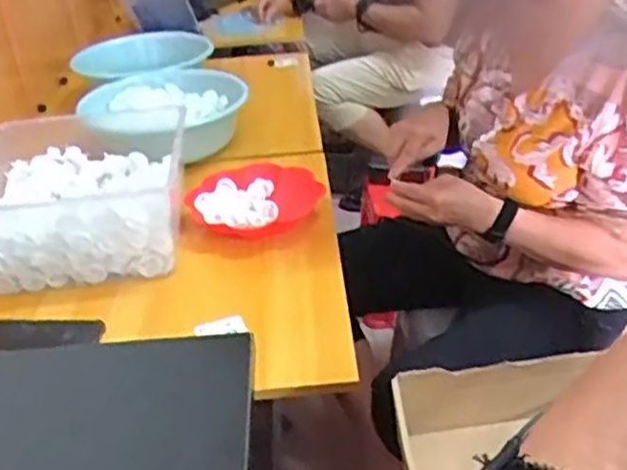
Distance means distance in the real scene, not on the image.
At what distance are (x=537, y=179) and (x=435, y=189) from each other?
5.50 inches

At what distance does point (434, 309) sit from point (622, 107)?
45.8cm

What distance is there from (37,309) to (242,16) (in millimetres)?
1298

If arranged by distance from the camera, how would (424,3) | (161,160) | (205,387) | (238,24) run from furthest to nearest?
(238,24) → (424,3) → (161,160) → (205,387)

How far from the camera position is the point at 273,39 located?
2.007m

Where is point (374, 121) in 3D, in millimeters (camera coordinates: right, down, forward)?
(170, -316, 1987)

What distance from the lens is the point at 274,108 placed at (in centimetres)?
184.8

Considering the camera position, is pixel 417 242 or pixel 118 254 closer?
pixel 118 254

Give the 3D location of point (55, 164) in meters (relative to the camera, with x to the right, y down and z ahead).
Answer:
(-0.400, -0.109, 1.107)

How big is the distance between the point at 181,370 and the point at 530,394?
1.357 ft

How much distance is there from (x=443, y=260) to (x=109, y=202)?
1.708ft

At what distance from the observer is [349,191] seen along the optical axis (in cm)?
215.5

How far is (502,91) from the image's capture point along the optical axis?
1.034m

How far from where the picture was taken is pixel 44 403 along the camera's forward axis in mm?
434

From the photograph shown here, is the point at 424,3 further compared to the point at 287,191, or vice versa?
the point at 424,3

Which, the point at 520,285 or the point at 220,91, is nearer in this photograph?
the point at 520,285

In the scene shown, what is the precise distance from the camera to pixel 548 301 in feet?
3.385

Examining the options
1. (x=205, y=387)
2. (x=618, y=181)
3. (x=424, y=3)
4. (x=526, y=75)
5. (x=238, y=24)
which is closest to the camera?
(x=205, y=387)

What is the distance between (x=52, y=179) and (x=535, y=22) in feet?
2.434

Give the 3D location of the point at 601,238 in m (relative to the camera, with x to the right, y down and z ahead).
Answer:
(0.372, 0.004, 0.917)

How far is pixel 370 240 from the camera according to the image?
1.213 metres

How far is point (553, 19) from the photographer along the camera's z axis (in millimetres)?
890

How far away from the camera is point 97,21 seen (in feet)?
6.814
